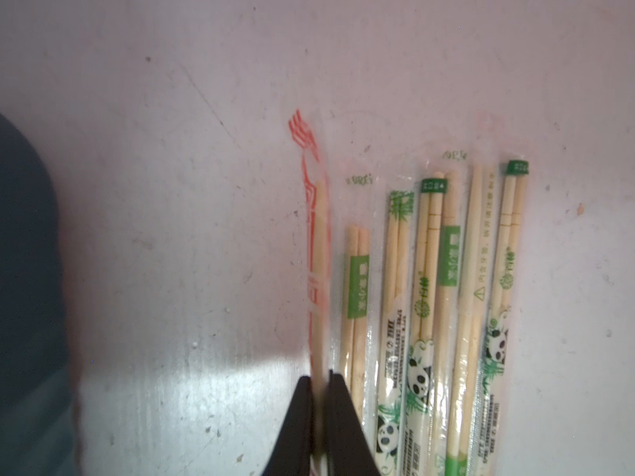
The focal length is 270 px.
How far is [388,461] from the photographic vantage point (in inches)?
5.22

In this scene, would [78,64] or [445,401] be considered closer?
[78,64]

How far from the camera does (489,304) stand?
0.459 feet

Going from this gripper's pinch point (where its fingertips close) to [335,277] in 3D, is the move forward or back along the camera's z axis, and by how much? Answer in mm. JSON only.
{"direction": "forward", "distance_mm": 27}

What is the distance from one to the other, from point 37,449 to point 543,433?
244mm

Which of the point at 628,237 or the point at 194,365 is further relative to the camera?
the point at 628,237

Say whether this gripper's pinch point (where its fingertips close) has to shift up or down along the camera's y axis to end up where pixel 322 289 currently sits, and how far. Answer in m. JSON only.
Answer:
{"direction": "up", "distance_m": 0.029}

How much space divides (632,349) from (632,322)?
1.7cm

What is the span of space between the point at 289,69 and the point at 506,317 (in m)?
0.157

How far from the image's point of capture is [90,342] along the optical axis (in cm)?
10.3

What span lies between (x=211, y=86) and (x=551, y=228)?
181 millimetres

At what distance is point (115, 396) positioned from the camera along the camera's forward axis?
0.350ft

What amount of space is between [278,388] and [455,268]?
0.326 feet

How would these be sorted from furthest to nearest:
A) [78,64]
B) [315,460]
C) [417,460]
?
[417,460], [78,64], [315,460]

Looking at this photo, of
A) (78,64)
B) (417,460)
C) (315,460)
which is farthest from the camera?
(417,460)

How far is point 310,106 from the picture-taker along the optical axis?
0.113 meters

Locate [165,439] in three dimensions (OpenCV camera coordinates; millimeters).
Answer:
(-63, 78, 113)

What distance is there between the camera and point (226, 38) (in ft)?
0.344

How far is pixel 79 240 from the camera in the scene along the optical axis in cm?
9.9

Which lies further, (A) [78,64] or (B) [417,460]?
(B) [417,460]

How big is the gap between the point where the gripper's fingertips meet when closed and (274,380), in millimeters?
36

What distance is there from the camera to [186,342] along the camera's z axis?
0.111 metres

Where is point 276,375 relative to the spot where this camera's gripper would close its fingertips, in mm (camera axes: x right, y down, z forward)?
(-22, 7, 26)

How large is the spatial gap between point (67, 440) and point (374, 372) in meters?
0.126

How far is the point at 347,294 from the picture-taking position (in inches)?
4.85

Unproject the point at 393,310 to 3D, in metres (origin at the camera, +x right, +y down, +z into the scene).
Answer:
(0.037, 0.033, 0.129)

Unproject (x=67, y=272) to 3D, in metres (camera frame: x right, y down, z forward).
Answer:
(-0.091, 0.012, 0.099)
